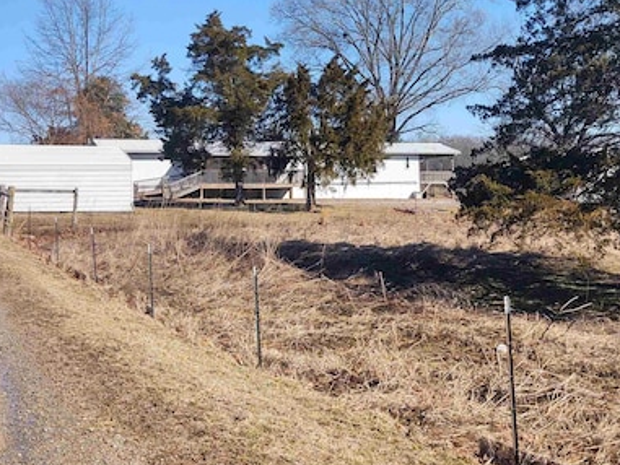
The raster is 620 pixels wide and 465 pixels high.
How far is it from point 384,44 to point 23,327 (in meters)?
43.6

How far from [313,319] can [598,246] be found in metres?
5.06

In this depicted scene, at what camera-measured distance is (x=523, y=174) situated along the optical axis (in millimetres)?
13358

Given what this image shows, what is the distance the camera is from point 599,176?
12321 millimetres

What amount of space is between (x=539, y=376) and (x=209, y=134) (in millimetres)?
30804

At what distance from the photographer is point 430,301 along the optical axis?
12.0m

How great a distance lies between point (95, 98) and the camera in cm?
5958

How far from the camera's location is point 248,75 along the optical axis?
119 feet

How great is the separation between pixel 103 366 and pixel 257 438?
8.97 feet

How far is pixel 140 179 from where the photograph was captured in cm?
4977

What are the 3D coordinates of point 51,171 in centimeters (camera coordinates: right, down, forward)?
(-1210, -290, 3470)

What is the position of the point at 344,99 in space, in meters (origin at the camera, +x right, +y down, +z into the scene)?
(1.65, -6.32, 33.44)

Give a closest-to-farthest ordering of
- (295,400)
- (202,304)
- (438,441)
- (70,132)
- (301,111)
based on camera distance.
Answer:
(438,441), (295,400), (202,304), (301,111), (70,132)

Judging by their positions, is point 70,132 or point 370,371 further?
point 70,132

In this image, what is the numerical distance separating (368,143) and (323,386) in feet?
86.1

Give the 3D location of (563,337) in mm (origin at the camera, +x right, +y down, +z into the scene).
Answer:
(3427, 1422, 9259)

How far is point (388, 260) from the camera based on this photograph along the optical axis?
17599mm

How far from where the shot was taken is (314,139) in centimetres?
3320

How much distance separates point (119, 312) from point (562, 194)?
7.83m

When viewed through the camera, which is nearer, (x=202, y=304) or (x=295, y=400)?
(x=295, y=400)

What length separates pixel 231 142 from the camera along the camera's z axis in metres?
36.3

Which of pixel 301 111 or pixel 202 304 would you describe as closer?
pixel 202 304

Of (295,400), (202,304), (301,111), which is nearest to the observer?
(295,400)
